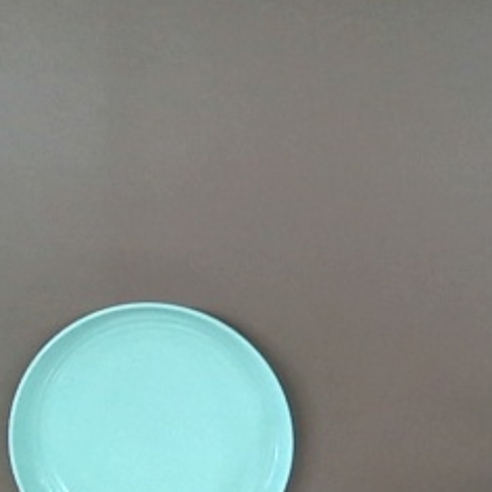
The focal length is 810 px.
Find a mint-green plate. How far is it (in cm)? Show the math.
Pixel: (151, 422)
Endpoints: (9, 439), (292, 439)
Span in pixels = 292 − 9 = 283 px
Physical span ≈ 19.9 cm
Distance = focal length × physical span ÷ span in pixels = 810 × 19.9 ÷ 283 = 57.0 cm
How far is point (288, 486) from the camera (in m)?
0.591
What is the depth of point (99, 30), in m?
0.546
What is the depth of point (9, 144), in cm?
55.8
